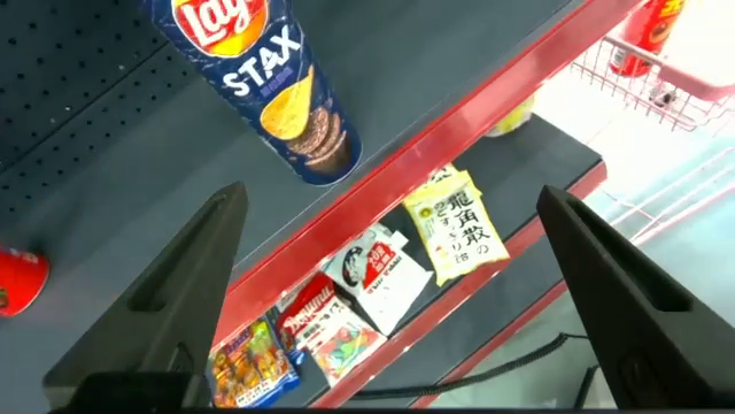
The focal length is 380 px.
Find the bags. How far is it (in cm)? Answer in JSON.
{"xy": [461, 224], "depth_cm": 67.4}
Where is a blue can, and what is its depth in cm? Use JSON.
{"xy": [270, 85], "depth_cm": 22.0}
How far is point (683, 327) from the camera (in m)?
0.075
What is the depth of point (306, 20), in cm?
44.9
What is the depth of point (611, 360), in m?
0.091
